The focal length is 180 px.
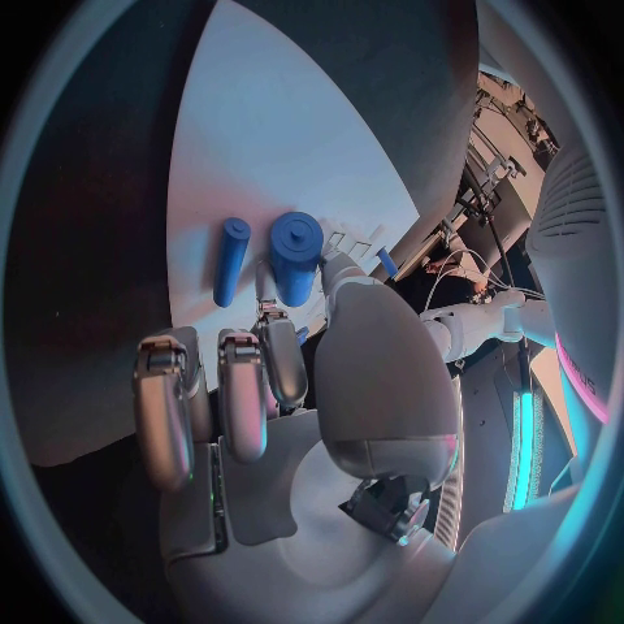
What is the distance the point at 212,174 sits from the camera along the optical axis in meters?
0.06

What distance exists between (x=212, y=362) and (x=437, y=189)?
1.466 ft

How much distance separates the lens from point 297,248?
109 mm

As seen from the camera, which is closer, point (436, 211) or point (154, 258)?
point (154, 258)

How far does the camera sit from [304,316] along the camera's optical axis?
0.32 m

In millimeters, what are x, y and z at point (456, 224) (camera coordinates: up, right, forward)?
(545, 1161, 1000)

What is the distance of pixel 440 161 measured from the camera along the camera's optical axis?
17.5 centimetres

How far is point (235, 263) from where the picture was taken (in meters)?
0.09

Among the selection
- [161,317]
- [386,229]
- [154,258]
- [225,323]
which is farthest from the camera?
[386,229]

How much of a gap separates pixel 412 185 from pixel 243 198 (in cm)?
21.6

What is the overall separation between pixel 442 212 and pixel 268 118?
61.2 centimetres

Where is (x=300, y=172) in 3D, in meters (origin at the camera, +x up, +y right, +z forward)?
(0.064, -0.004, 0.089)

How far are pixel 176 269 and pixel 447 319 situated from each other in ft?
1.58

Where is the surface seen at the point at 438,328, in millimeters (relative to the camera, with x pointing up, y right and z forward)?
(-30, 294, 327)

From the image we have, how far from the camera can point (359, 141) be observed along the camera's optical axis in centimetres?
9.1

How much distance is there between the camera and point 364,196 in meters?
0.14

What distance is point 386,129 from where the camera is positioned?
0.305 feet

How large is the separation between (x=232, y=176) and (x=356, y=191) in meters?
0.10

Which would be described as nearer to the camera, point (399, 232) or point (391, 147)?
point (391, 147)

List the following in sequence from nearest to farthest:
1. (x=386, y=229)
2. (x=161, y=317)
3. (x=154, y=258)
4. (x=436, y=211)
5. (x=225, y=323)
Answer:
(x=154, y=258) < (x=161, y=317) < (x=225, y=323) < (x=386, y=229) < (x=436, y=211)

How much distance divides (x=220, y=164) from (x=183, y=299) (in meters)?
0.08

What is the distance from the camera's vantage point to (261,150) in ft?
0.22

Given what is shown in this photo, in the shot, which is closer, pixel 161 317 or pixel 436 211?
pixel 161 317
